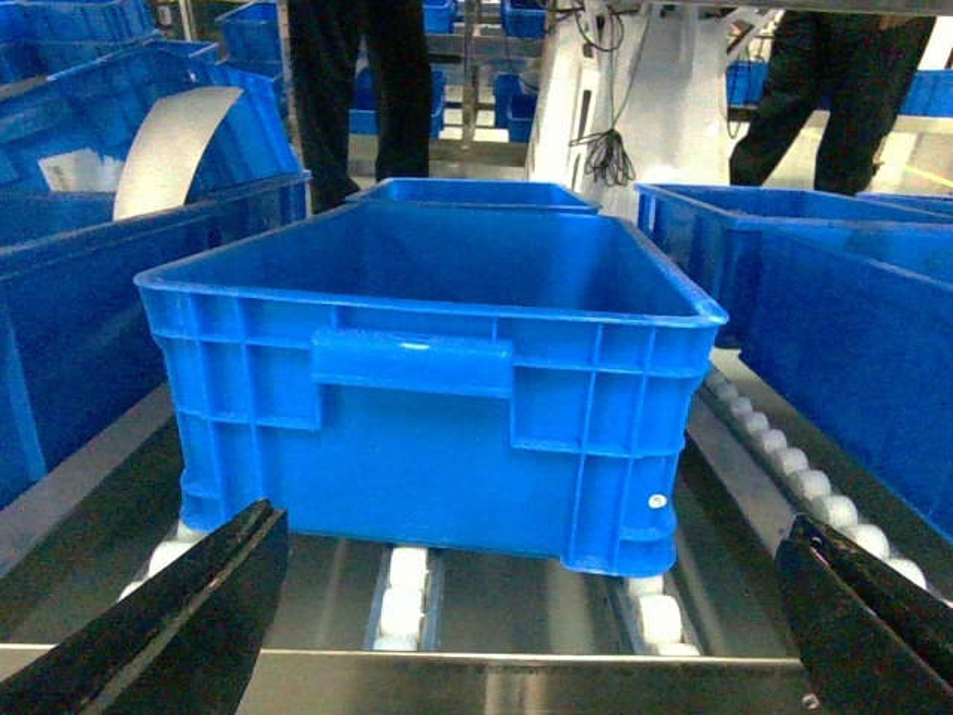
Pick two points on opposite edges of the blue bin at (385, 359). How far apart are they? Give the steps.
Real size ≈ 29.3 cm
Opposite edges: (150, 332), (693, 396)
Apparent size = sqrt((693 - 150)^2 + (396 - 332)^2) = 547 px
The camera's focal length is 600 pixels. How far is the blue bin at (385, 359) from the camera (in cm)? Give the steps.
Depth = focal length * real size / apparent size = 600 * 29.3 / 547 = 32.1 cm
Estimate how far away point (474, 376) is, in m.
0.30
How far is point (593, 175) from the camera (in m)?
1.41
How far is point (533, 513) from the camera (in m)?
0.35
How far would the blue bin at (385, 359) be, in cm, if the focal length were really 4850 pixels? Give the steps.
Depth = focal length * real size / apparent size = 4850 * 29.3 / 547 = 259.8 cm
